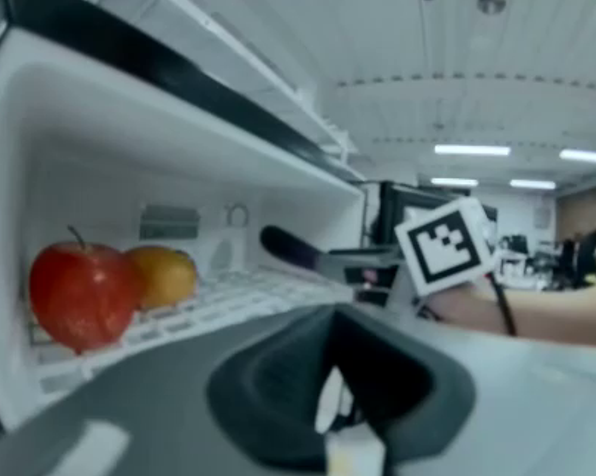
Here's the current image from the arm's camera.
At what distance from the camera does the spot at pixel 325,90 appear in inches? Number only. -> 88.2
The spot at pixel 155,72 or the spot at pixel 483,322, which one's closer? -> spot at pixel 155,72
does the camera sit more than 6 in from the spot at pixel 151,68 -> no
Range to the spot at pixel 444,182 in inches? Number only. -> 191.0
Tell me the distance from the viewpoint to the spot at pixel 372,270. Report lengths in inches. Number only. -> 8.9
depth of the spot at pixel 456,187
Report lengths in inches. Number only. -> 195.4
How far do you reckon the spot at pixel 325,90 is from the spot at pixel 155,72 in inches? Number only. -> 108.6
